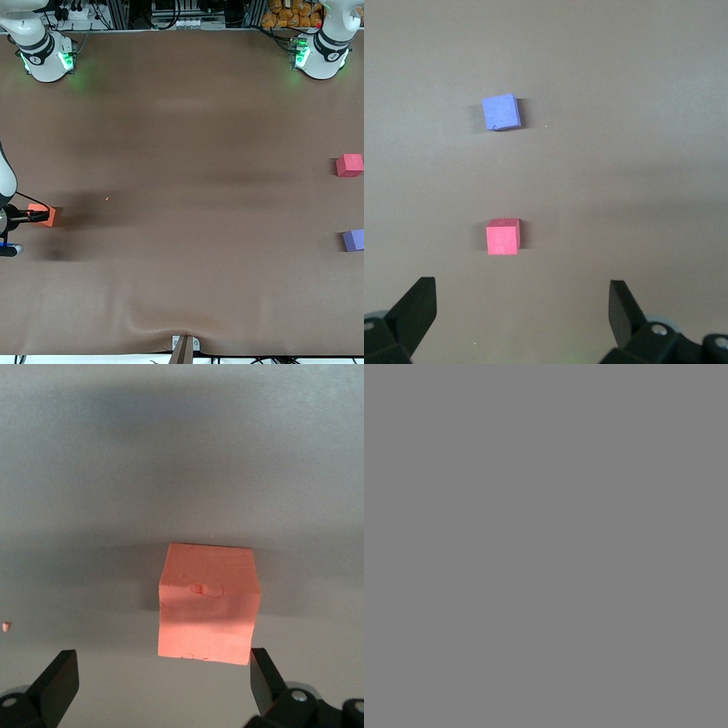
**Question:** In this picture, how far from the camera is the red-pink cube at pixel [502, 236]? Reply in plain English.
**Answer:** The distance from the camera to the red-pink cube at pixel [502, 236] is 592 millimeters.

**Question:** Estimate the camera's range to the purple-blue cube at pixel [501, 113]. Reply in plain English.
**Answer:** Judging by eye, the purple-blue cube at pixel [501, 113] is 557 millimeters from the camera.

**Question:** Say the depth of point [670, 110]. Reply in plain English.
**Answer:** The distance between the lens and point [670, 110] is 606 millimeters.

